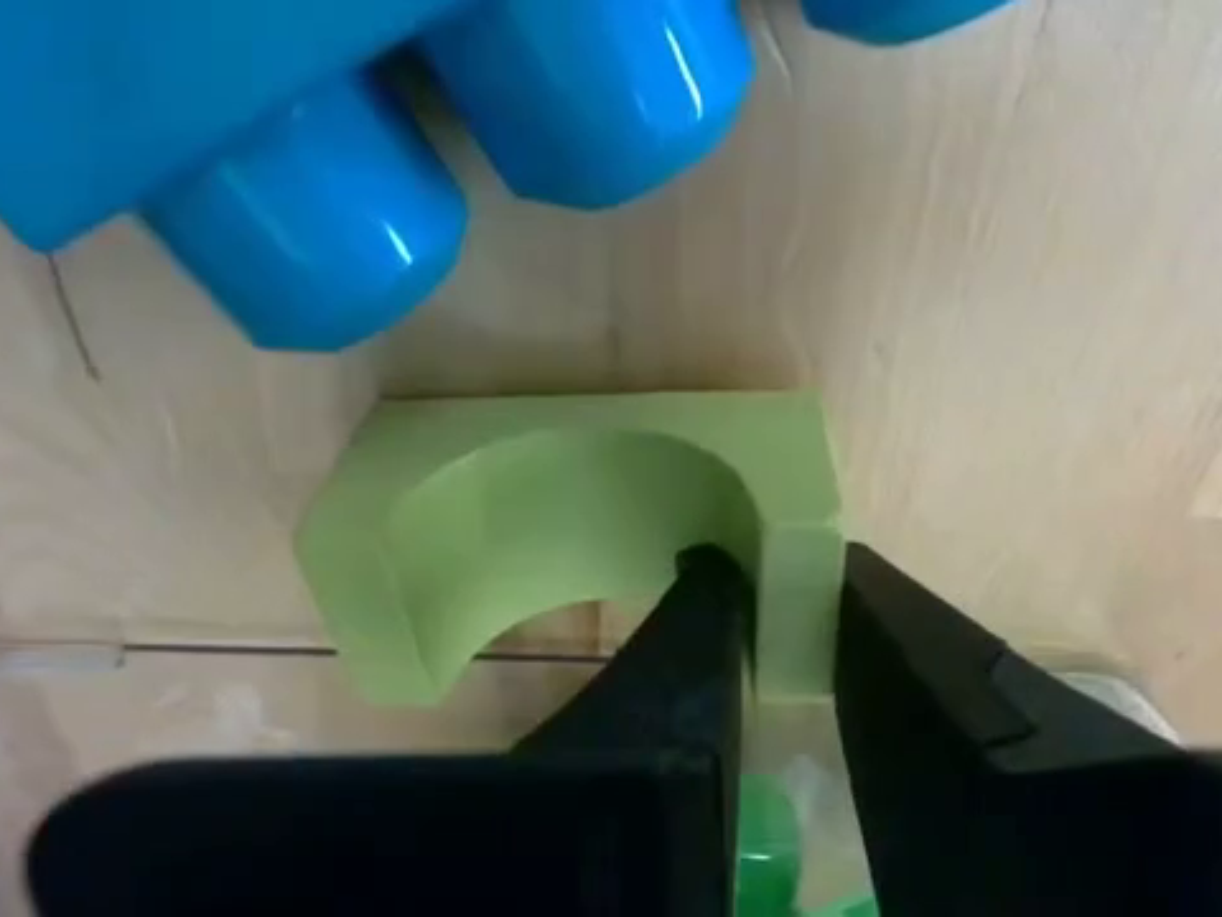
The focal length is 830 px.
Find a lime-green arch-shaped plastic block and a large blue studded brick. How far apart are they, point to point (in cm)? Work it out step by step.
Lime-green arch-shaped plastic block: at (571, 520), depth ≈ 11.0 cm
Large blue studded brick: at (370, 128), depth ≈ 6.9 cm
Offset across the image ≈ 3.7 cm
Depth offset = 11.0 - 6.9 = 4.1 cm
Distance = sqrt(offset across the image^2 + depth offset^2) = sqrt(3.7^2 + 4.1^2) = 5.5 cm
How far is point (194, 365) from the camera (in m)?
0.107
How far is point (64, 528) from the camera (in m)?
0.120
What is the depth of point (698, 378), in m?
0.115
